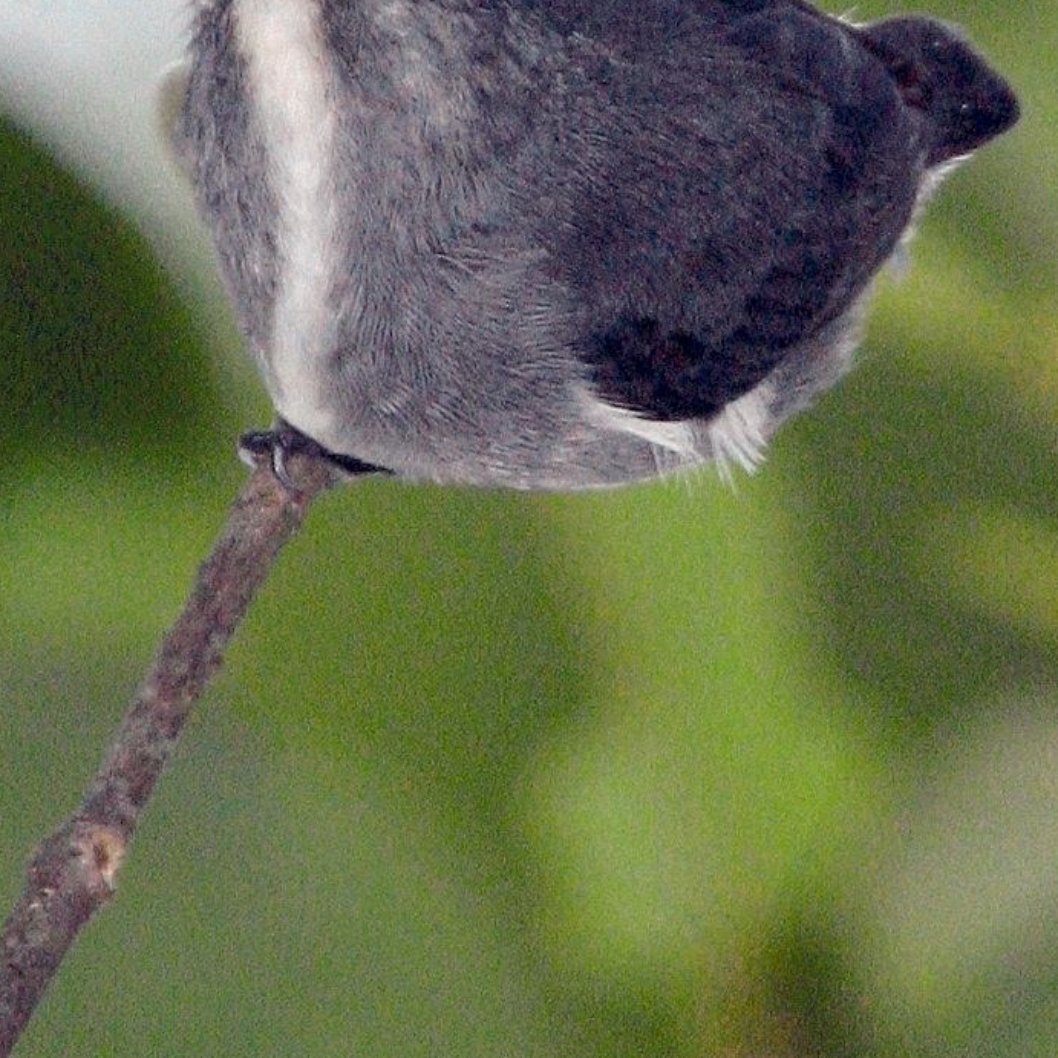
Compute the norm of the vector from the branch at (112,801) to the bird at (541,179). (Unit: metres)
0.084
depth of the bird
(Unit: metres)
0.309
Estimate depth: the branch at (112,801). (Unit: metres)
0.244
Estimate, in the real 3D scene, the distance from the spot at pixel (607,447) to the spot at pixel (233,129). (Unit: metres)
0.047
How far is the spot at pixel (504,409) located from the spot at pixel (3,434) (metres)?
0.053
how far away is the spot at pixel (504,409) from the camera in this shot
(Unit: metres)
0.308
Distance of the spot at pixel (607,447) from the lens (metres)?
0.314
